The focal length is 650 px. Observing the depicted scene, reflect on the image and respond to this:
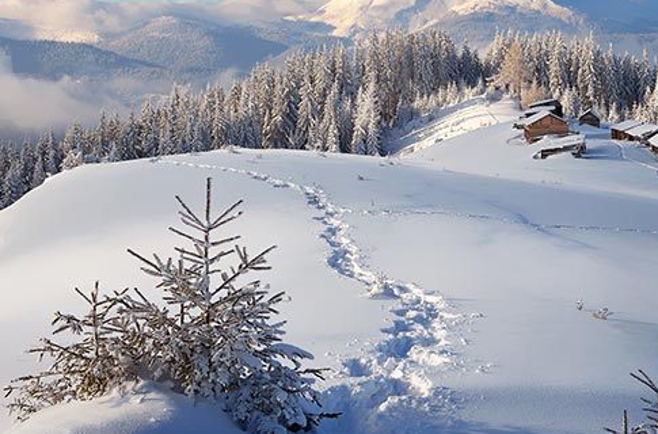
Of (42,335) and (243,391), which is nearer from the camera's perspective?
(243,391)

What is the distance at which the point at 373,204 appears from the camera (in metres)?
25.8

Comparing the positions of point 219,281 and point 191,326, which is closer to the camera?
point 191,326

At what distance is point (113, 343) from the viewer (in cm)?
750

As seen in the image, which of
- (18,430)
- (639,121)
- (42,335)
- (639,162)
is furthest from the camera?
(639,121)

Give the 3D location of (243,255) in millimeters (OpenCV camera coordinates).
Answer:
(-1025, 464, 7944)

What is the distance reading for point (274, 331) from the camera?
753cm

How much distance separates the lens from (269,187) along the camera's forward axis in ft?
96.1

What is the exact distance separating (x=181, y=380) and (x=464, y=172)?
105 feet

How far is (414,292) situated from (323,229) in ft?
25.0

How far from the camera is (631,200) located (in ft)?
99.9

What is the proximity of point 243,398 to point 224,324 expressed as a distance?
2.78 ft

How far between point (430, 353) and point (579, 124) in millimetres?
68521

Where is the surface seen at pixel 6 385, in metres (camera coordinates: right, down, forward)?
(-4.74, 2.48, 10.04)

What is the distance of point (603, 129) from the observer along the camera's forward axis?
70.4 m

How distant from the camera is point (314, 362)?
999 cm

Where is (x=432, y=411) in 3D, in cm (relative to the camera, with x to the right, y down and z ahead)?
(132, 249, 829)

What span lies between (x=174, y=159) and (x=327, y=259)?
79.6 ft

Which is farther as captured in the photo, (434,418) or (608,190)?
(608,190)

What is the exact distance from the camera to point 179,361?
7528mm

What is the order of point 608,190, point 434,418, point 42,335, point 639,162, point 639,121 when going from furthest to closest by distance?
1. point 639,121
2. point 639,162
3. point 608,190
4. point 42,335
5. point 434,418

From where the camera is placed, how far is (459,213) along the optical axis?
24097 mm

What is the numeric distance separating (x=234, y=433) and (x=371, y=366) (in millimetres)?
3144
